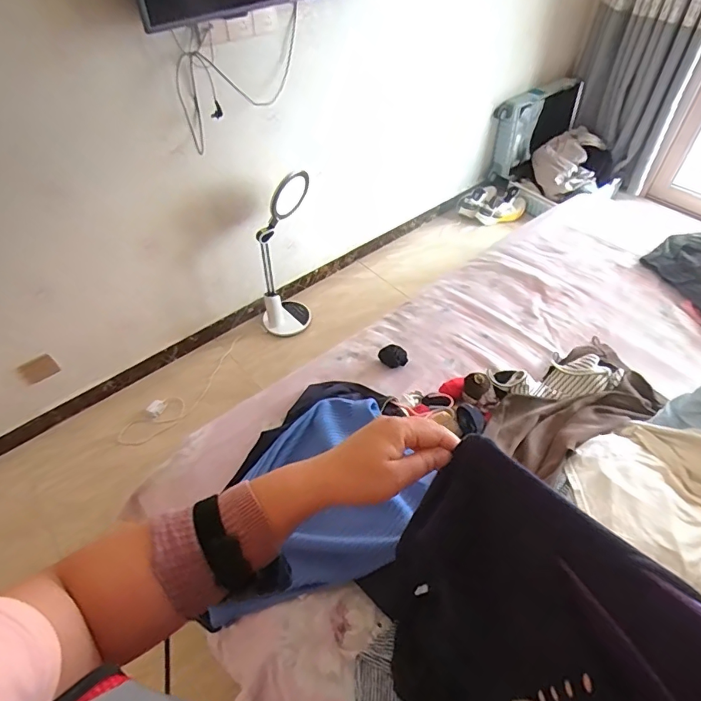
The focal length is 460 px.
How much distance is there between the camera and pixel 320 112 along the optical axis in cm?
160.5

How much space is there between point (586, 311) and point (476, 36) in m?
1.267

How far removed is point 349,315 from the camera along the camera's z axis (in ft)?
6.392

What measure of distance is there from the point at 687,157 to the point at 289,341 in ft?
6.512

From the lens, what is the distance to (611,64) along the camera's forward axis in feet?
6.755

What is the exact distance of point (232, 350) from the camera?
182.8 cm

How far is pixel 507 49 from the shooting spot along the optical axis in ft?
6.359

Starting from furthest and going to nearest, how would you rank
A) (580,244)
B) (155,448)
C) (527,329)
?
1. (155,448)
2. (580,244)
3. (527,329)

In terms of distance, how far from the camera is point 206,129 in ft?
4.366

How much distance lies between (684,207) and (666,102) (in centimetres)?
52.1

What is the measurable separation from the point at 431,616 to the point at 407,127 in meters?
1.820

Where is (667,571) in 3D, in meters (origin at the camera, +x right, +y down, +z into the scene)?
(0.468, 0.326, 0.684)

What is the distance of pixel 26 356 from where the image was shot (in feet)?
4.781

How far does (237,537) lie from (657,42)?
248.1 centimetres

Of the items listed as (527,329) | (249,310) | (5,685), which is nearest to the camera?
(5,685)

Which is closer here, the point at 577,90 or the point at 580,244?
the point at 580,244

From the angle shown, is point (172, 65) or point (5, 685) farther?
point (172, 65)

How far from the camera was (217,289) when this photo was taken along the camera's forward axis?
1.733 meters

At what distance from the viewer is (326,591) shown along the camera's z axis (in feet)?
2.724

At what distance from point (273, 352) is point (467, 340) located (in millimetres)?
865

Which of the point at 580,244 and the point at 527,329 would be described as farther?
the point at 580,244

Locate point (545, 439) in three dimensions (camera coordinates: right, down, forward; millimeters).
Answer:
(393, 180, 934)

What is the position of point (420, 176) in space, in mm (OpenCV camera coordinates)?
(332, -820, 2185)
